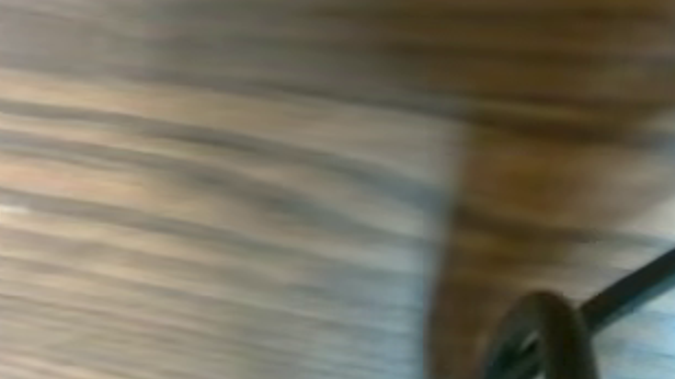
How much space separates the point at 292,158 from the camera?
0.298 feet

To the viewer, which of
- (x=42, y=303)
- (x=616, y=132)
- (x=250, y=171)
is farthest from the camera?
(x=42, y=303)

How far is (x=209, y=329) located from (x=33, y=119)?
0.038m

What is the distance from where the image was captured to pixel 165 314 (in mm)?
113

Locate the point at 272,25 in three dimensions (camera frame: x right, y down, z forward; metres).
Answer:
(-0.007, -0.018, 0.084)

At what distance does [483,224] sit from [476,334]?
0.056ft

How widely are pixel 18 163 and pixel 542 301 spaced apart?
0.250 feet

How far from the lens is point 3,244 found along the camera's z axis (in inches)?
4.66

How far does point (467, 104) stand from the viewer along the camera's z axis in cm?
7.9

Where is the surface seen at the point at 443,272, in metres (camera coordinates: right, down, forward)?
(0.014, 0.011, 0.090)

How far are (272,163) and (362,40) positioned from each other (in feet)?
0.068

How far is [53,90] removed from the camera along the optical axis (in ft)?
0.327

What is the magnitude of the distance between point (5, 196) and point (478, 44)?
0.249 ft

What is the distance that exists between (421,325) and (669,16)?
0.163 ft

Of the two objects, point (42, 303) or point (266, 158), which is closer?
point (266, 158)

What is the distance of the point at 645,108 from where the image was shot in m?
0.072

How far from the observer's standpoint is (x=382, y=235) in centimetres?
9.1

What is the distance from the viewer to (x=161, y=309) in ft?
0.370

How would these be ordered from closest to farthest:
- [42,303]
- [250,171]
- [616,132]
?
[616,132] < [250,171] < [42,303]

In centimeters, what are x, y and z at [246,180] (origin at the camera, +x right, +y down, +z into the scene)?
(-1.1, -0.1, 9.5)

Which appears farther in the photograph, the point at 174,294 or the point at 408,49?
the point at 174,294

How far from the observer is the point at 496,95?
0.253 ft

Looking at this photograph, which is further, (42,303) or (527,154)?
(42,303)
